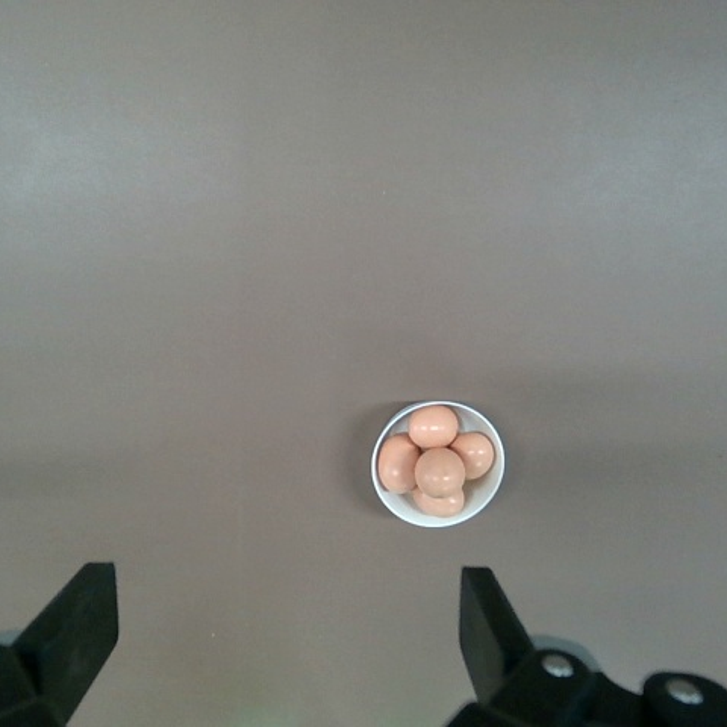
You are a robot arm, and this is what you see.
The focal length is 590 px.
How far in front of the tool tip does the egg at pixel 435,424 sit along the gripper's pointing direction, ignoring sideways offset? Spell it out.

Three hundred forty-seven millimetres.

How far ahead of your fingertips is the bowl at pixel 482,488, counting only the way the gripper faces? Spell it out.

Three hundred sixty-two millimetres.

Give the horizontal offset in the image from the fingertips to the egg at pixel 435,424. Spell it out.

Right: one hundred four millimetres.

